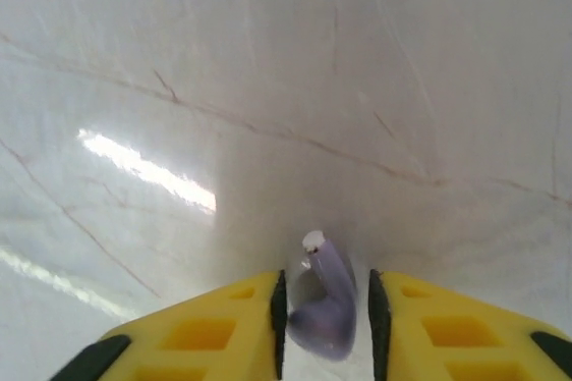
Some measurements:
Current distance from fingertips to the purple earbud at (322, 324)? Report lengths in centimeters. 0.7 cm.
